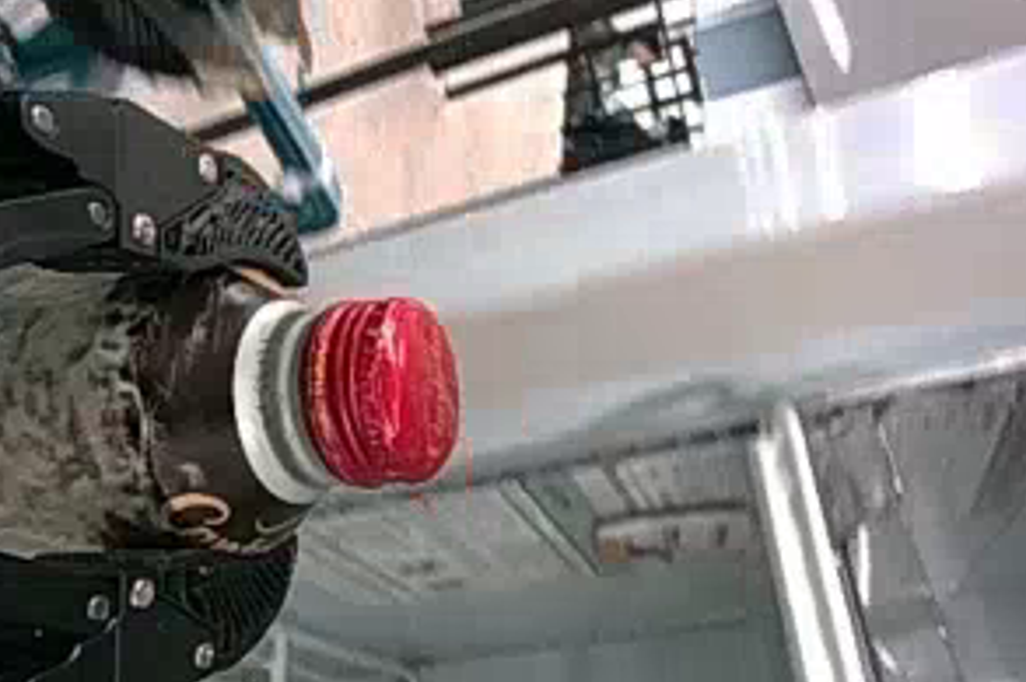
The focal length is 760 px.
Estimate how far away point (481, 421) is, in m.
0.254
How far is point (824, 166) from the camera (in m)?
0.193
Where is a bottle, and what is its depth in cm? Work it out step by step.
Pixel: (152, 407)
Endpoints: (185, 278), (185, 547)
Span in the image = 547 - 278 = 269 px
Actual span ≈ 5.1 cm
Distance = focal length * actual span / span in the image = 760 * 5.1 / 269 = 14.4 cm
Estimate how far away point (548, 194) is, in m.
0.214
